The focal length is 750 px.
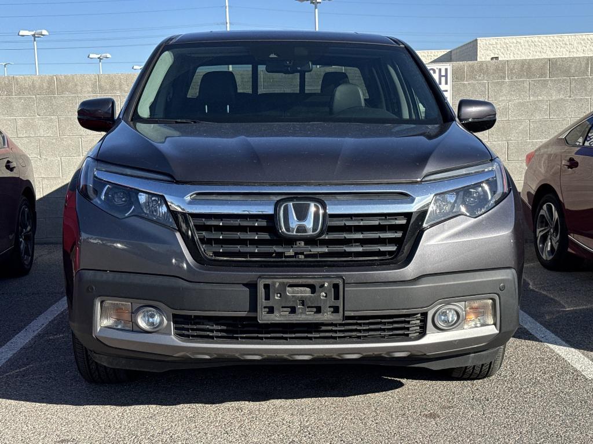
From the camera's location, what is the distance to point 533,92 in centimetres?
888

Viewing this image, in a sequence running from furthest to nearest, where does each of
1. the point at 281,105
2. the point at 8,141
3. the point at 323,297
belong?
the point at 8,141 → the point at 281,105 → the point at 323,297

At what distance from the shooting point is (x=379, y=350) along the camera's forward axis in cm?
296

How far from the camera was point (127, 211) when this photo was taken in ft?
9.82

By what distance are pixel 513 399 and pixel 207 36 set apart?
2.78 metres

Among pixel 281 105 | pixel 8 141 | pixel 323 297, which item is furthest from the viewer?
pixel 8 141

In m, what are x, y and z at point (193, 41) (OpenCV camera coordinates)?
(-0.63, -1.10, 4.57)

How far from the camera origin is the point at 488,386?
3576 mm

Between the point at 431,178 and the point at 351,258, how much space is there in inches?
18.1

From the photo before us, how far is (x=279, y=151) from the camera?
313cm

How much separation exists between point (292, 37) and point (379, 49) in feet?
1.79

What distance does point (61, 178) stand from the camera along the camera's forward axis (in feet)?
29.5

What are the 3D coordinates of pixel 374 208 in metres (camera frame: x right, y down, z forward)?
(0.31, -0.05, 2.93)

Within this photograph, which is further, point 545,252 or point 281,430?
point 545,252

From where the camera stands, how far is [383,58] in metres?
4.55

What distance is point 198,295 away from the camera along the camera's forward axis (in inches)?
113

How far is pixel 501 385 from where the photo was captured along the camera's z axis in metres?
3.58

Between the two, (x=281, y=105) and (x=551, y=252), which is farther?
(x=551, y=252)

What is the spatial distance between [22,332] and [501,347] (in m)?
2.93

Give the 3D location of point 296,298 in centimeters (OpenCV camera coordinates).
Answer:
(0, 29, 287)

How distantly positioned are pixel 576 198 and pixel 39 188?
6.18 m

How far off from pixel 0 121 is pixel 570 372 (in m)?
7.30

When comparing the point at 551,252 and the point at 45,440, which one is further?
the point at 551,252
